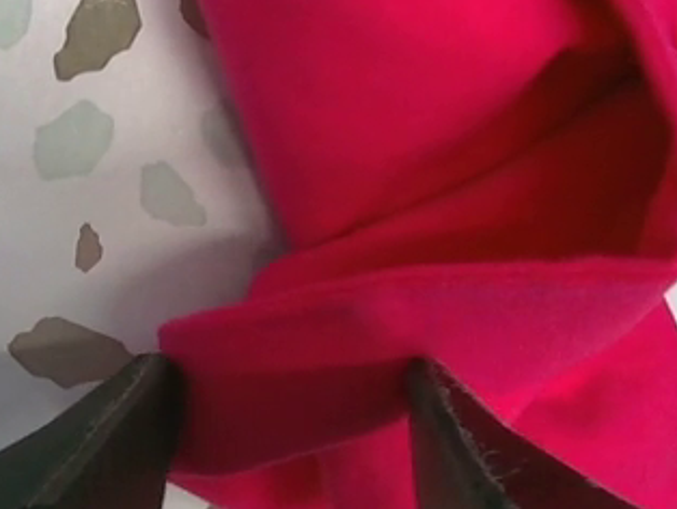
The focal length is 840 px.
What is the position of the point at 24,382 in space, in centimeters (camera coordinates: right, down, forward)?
(-5.6, 2.3, 15.0)

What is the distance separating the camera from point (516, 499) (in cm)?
8.6

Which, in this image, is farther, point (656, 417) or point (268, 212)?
point (656, 417)

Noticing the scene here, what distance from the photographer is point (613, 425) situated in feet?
0.755

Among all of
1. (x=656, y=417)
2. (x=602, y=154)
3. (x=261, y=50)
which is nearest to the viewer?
(x=261, y=50)

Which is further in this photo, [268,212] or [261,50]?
[268,212]

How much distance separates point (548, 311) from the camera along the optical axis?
0.141m

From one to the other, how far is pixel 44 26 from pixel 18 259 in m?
0.039

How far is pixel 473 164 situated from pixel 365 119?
27mm

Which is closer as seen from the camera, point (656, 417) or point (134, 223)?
point (134, 223)

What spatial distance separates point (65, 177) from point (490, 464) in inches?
3.52

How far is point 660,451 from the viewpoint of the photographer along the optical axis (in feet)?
0.797

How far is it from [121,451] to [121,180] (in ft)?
0.193

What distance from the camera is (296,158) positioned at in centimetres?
14.9

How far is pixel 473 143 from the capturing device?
155 mm

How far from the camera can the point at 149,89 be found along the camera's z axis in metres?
0.151

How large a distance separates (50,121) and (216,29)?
0.032 m

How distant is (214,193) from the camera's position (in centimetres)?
16.4

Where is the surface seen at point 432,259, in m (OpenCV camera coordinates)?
(0.017, 0.001, 0.155)

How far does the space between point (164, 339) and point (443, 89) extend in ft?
0.211

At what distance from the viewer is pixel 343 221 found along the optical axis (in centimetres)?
15.6

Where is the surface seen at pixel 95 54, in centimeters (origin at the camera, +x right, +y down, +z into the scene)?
(-4.2, -3.4, 14.3)

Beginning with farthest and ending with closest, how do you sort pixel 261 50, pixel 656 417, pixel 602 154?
pixel 656 417, pixel 602 154, pixel 261 50
